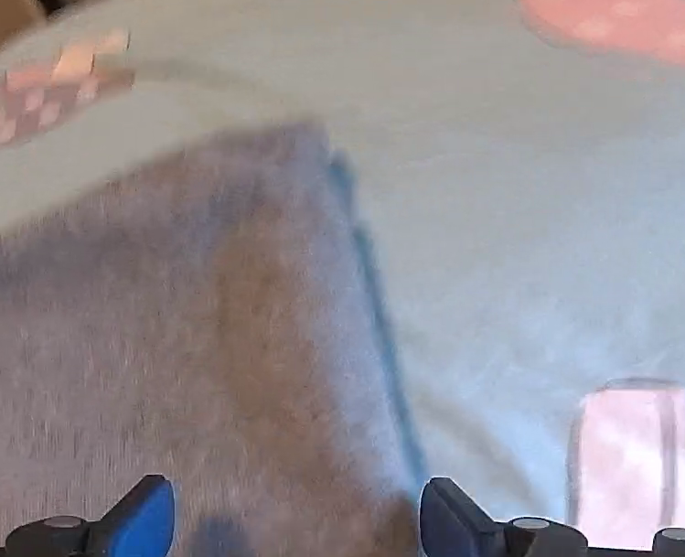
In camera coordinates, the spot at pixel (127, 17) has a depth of 19.8 in.
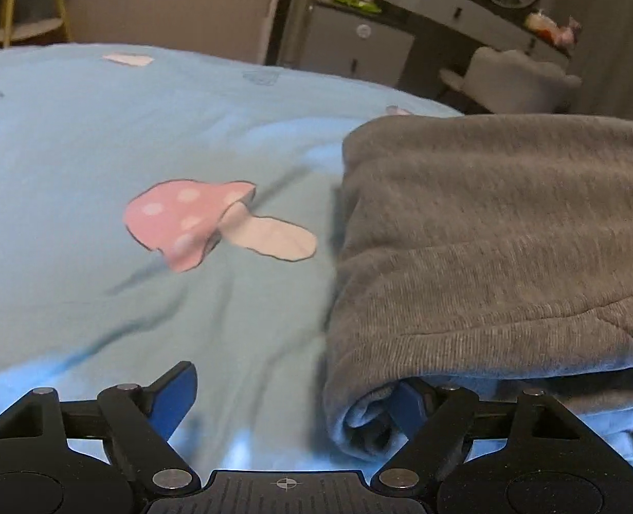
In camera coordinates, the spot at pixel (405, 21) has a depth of 51.8 in.
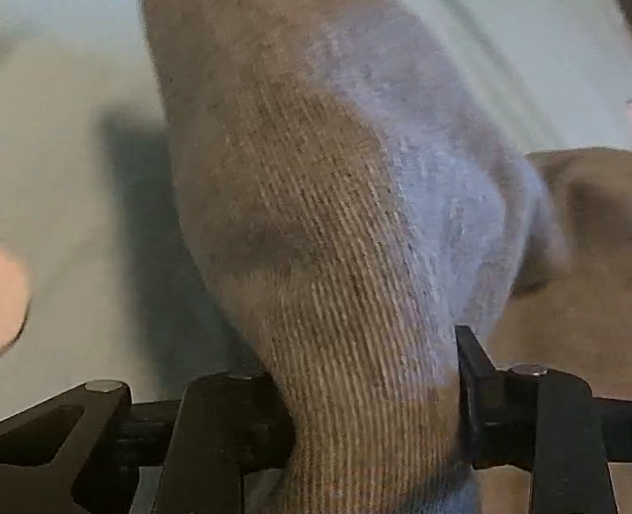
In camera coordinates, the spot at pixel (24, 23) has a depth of 8.5 in.
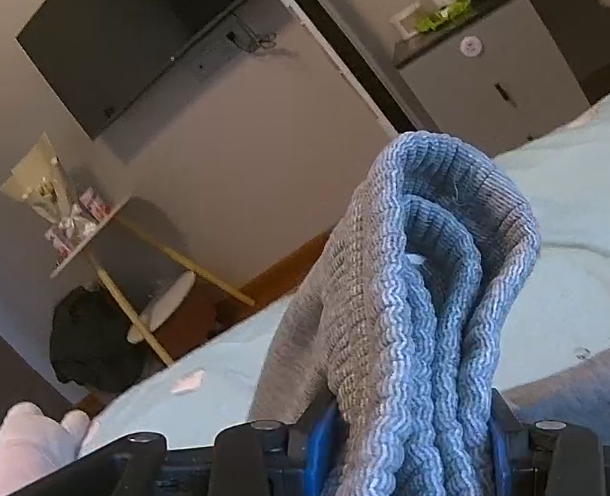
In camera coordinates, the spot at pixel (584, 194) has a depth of 19.2 in.
